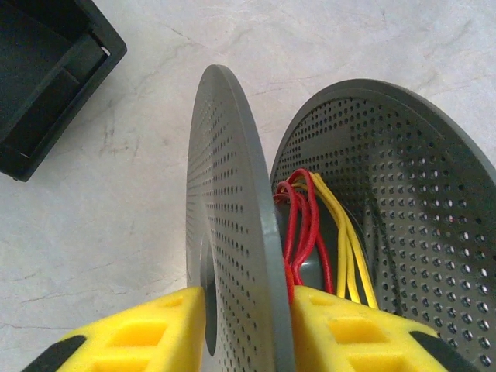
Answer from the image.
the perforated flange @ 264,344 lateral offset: 0.4 centimetres right
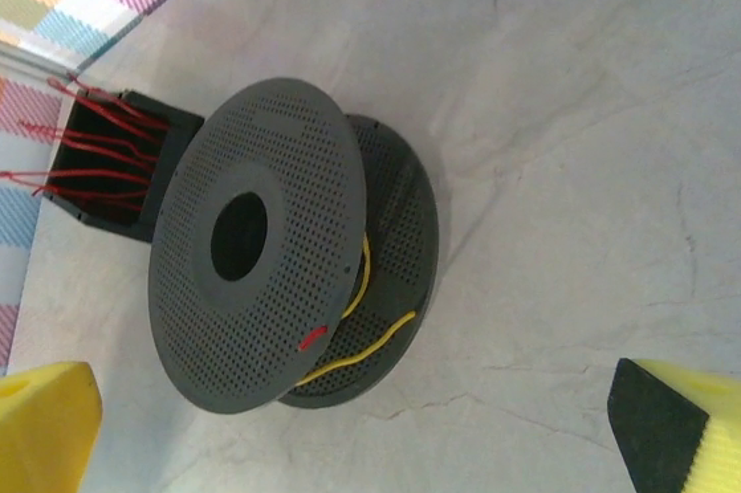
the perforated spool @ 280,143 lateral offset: 4.1 centimetres left
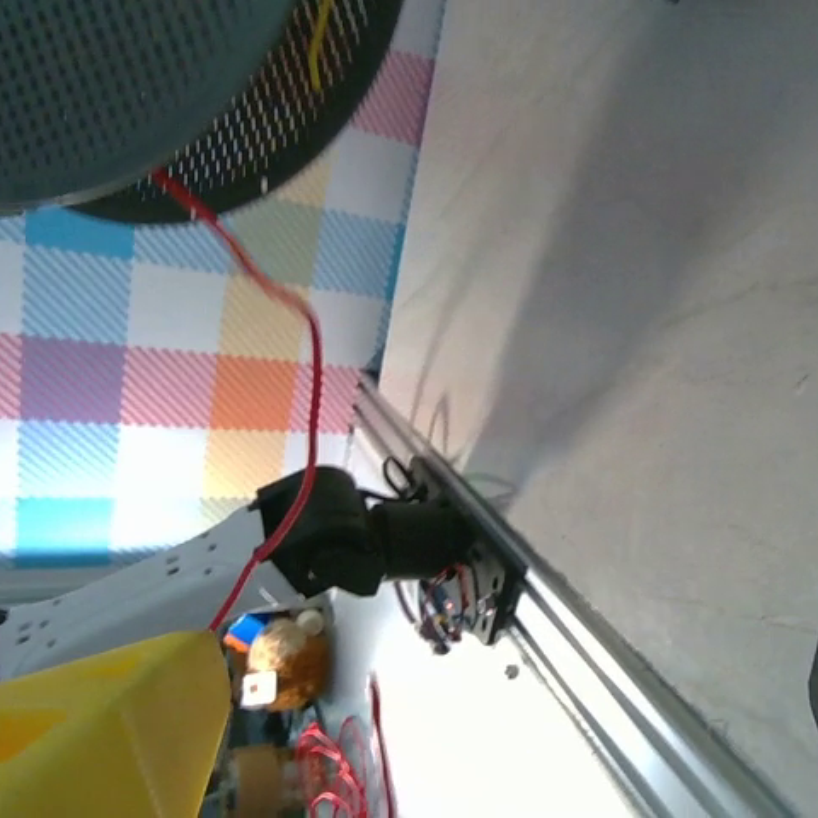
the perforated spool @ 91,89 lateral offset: 11.1 centimetres left
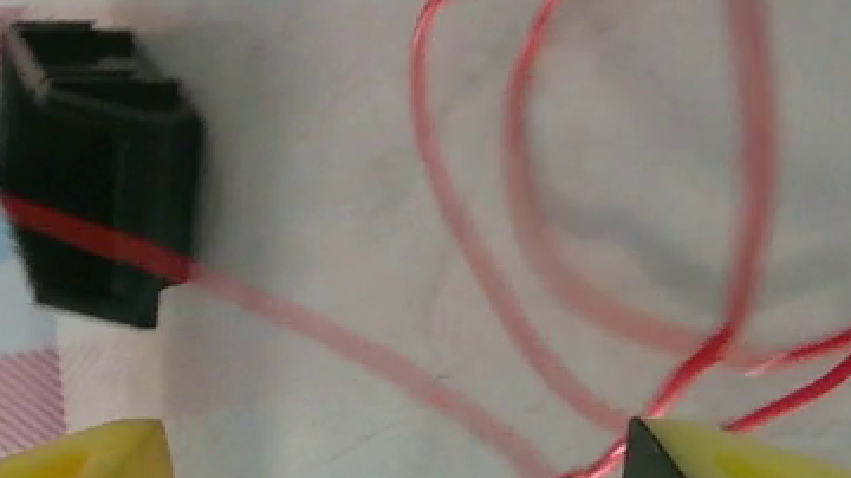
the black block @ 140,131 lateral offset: 12.2 centimetres left
